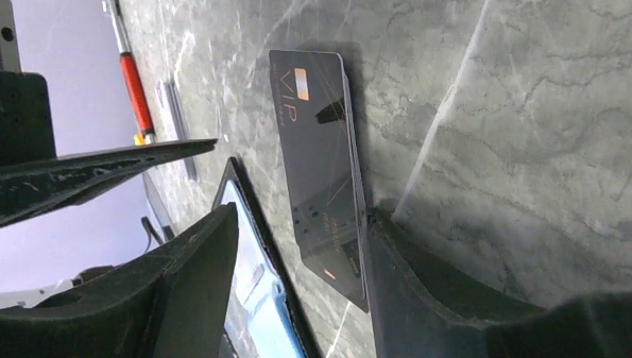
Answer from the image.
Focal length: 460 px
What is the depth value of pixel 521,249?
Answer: 10 cm
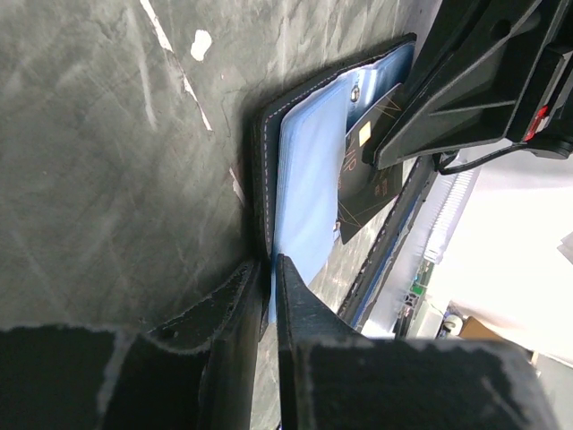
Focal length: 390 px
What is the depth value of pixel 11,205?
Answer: 7 cm
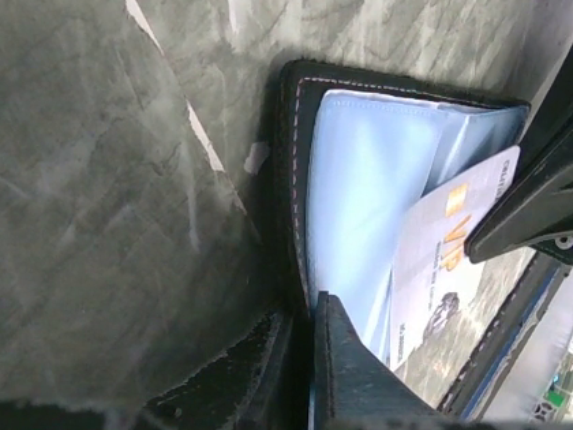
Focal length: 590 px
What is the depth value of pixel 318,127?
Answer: 13 cm
